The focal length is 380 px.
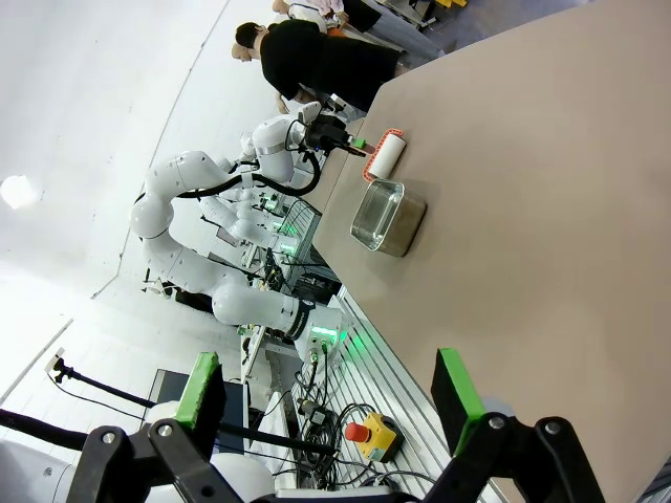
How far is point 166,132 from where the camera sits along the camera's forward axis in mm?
3657

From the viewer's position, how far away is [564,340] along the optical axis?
0.302 meters

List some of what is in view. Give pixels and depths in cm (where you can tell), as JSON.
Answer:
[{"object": "table", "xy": [524, 210], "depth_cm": 41.3}, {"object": "pan", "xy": [388, 215]}]

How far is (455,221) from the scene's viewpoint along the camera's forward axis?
1.779ft

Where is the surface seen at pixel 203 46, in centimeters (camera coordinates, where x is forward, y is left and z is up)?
(349.4, 142.8, 227.7)

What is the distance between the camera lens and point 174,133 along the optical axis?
145.37 inches

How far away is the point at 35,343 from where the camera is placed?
2.387m

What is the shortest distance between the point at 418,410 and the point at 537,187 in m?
0.479

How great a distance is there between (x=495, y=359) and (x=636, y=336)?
167 mm

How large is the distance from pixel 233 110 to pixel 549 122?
393.6cm

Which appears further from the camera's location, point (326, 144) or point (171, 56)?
point (171, 56)

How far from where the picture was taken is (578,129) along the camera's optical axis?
0.358 m

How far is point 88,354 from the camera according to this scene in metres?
2.679

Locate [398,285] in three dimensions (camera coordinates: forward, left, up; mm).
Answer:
(632, -105, -47)

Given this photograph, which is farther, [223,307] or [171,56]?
[171,56]

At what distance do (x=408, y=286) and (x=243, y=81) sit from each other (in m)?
3.864

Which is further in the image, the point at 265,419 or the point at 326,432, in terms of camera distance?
the point at 265,419

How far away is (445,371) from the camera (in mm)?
121
